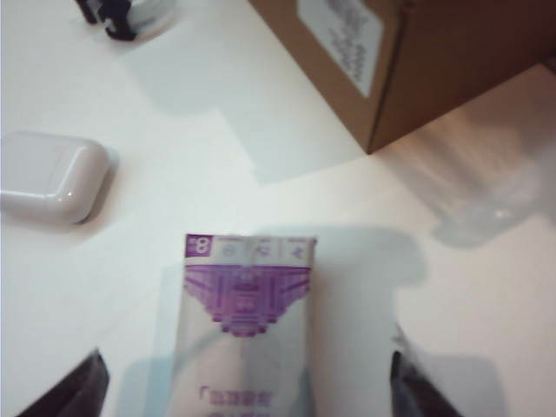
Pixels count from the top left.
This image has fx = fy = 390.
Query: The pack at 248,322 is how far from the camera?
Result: It's 13.9cm away.
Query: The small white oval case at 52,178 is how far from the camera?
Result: It's 18.1cm away.
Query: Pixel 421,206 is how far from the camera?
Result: It's 19.1cm away.
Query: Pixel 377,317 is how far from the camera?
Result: It's 17.1cm away.
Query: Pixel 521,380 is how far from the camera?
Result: It's 15.9cm away.
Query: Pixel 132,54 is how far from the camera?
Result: It's 23.7cm away.
